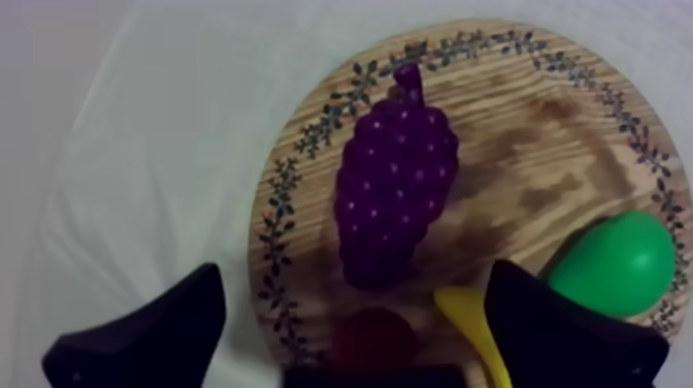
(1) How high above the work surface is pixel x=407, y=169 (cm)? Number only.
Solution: 5
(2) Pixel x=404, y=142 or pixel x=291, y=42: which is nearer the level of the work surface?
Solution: pixel x=291, y=42
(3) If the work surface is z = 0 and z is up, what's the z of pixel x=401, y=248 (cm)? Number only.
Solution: 4
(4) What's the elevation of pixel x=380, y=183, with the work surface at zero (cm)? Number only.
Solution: 5
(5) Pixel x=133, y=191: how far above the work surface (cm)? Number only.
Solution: 0
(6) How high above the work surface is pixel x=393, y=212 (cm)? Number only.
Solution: 5
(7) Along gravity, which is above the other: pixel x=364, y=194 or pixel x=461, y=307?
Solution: pixel x=364, y=194
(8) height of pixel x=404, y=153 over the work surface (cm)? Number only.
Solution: 6
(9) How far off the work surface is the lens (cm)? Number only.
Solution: 27
